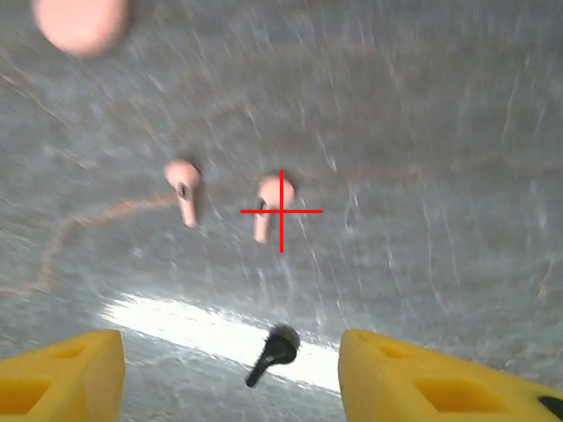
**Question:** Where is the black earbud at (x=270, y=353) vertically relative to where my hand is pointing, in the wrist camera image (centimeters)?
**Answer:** Down 9.0 centimetres.

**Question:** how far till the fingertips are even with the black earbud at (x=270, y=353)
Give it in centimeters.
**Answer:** About 8.2 centimetres.

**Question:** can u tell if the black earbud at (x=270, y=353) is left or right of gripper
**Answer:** Right.

